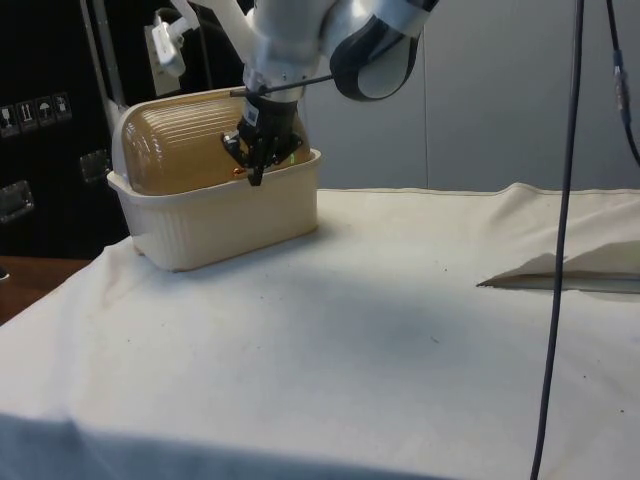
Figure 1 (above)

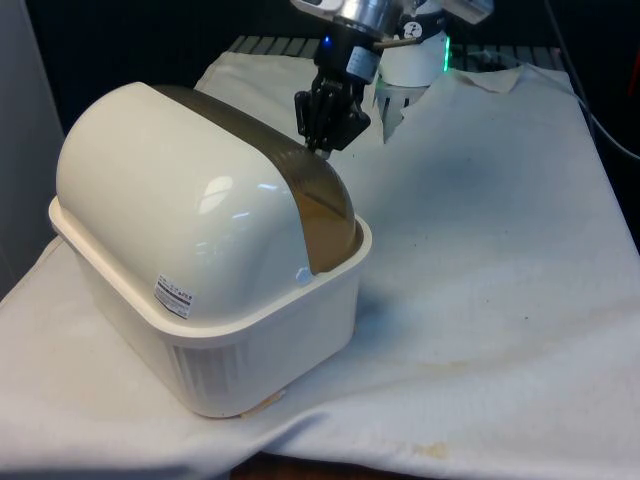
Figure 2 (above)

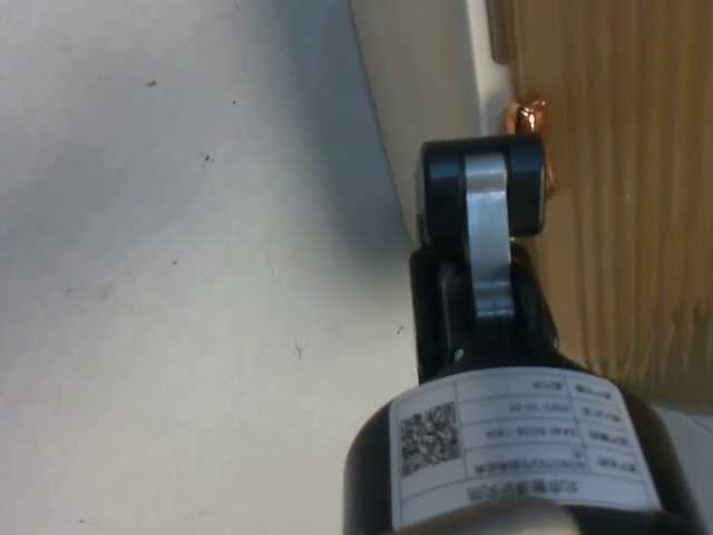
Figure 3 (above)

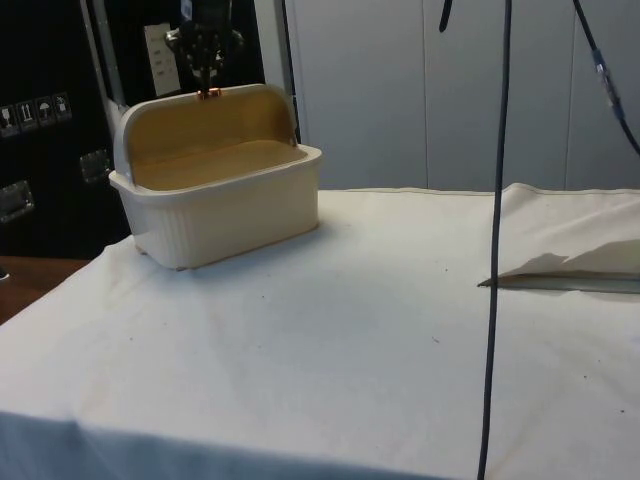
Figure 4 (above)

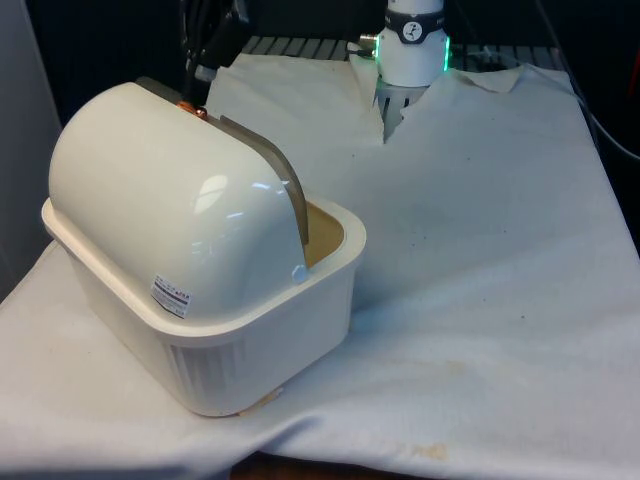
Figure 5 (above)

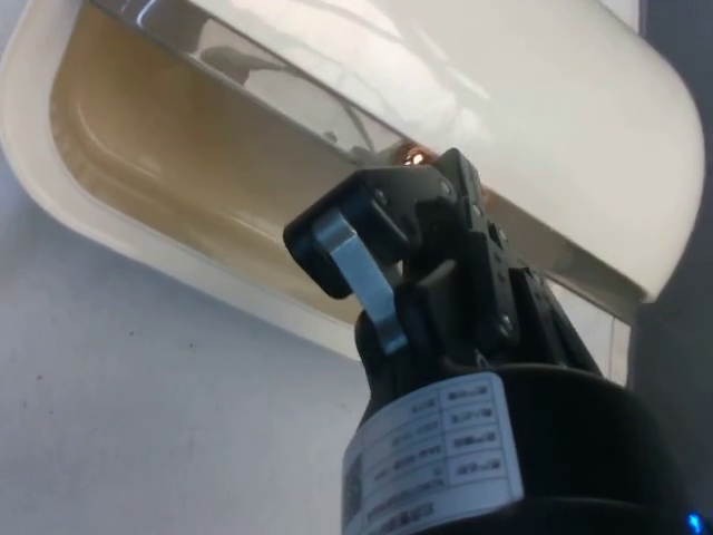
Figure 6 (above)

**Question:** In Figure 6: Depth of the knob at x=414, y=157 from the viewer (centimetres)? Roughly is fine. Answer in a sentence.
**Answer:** It's roughly 26 centimetres from the lens.

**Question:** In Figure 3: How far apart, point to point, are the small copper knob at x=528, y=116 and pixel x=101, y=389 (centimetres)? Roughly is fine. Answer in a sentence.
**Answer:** The distance is about 27 centimetres.

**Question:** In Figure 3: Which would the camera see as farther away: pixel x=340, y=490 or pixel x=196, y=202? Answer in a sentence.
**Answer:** Pixel x=340, y=490 is further.

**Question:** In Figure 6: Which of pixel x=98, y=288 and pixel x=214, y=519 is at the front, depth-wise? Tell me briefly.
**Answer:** Pixel x=98, y=288.

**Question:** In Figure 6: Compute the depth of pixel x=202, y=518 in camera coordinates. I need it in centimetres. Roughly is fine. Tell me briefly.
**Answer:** Somewhere near 58 centimetres.

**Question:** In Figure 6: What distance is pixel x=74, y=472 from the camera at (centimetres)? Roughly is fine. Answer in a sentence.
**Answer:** The camera is 54 centimetres from pixel x=74, y=472.

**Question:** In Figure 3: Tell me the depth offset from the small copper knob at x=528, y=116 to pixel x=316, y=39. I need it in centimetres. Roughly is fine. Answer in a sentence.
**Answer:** It's 10 centimetres farther away.

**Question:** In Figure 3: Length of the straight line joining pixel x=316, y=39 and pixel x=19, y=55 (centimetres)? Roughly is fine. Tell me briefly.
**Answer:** Roughly 14 centimetres in a straight line.

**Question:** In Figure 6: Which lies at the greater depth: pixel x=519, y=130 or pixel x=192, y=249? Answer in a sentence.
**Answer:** It's pixel x=192, y=249.

